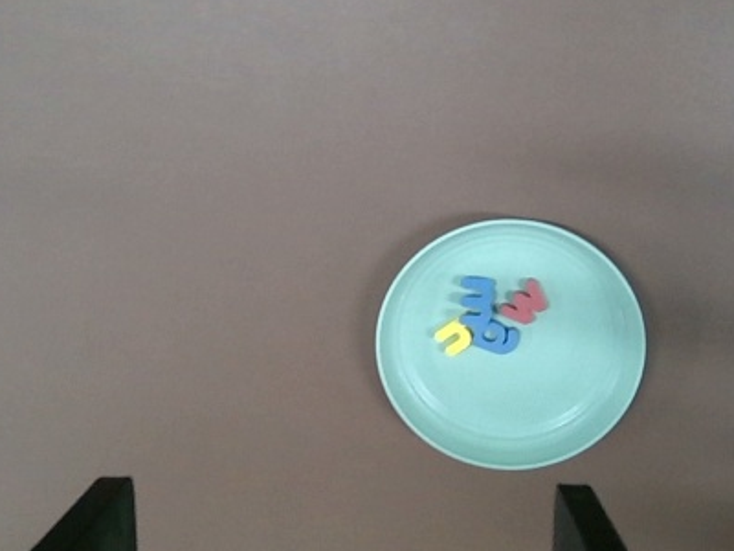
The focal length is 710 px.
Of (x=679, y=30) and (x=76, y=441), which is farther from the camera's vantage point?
(x=76, y=441)

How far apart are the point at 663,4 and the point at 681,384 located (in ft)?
0.93

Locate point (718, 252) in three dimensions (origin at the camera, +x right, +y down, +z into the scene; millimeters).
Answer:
(259, -17, 513)

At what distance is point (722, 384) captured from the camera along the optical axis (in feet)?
1.77

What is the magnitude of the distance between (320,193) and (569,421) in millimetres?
262

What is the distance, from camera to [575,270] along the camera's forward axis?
525 mm

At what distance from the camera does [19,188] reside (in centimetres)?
57.9

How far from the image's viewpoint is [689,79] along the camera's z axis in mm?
483

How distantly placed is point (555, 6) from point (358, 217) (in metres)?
0.21

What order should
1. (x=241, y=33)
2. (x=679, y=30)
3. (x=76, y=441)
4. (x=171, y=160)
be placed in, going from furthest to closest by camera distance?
(x=76, y=441) → (x=171, y=160) → (x=241, y=33) → (x=679, y=30)

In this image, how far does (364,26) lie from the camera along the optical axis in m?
0.51

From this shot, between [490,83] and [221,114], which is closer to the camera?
[490,83]

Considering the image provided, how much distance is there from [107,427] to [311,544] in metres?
0.20

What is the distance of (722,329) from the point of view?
52.8 cm

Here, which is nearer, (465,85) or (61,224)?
(465,85)

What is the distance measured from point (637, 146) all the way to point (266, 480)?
0.41 m

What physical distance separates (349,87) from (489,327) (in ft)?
0.68

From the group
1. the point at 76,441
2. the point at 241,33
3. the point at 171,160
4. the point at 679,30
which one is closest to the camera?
the point at 679,30

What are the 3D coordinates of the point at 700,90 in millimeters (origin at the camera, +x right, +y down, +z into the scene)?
(233, -129, 484)

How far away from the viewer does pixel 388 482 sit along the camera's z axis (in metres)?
0.60

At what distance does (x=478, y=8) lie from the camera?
1.610ft

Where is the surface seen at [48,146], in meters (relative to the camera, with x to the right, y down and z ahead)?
(-0.251, -0.103, 0.565)

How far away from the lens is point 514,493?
0.59m
